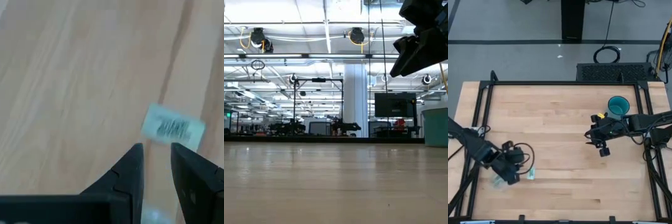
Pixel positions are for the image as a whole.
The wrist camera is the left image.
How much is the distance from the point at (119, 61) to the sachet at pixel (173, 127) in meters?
0.086
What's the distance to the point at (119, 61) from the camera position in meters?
0.208
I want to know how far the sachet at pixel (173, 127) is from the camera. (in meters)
0.194
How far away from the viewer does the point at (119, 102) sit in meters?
0.202
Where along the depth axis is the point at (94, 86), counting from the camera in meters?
0.206
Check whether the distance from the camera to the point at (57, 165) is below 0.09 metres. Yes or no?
no
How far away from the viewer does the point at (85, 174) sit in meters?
0.193
